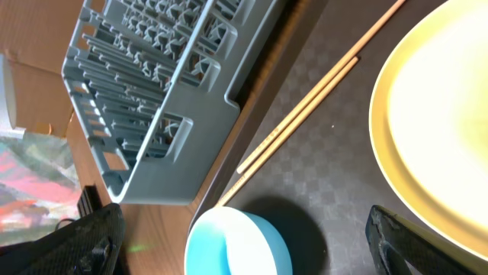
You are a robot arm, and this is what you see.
How far left or right should I steer the arm to line up with the yellow plate seen at (x=429, y=106)?
right by 142 mm
Is the large square grey dish rack seen at (x=156, y=69) to the gripper's left or to its right?
left
Report the distance the large square grey dish rack seen at (x=156, y=69) lies ahead of the fingertips along the gripper's heading.
365 mm
How far ahead of the fingertips is the yellow plate seen at (x=429, y=106), measured along the gripper's pointing direction?
107 mm
